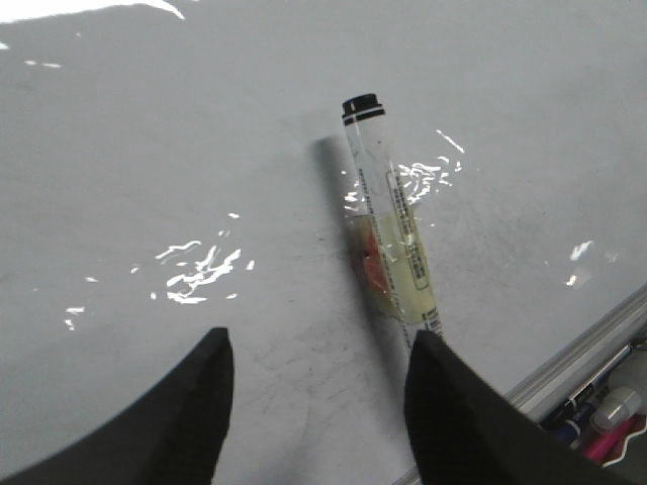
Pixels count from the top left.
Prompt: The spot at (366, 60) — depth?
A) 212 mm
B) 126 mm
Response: A)

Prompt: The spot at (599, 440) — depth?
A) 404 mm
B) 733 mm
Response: A)

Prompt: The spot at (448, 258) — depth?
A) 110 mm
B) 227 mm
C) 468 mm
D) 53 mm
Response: B)

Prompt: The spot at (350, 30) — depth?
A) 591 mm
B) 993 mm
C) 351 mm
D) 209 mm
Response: D)

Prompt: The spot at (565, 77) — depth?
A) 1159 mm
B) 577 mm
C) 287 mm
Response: C)

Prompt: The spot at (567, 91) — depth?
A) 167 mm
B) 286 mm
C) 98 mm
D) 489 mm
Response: B)

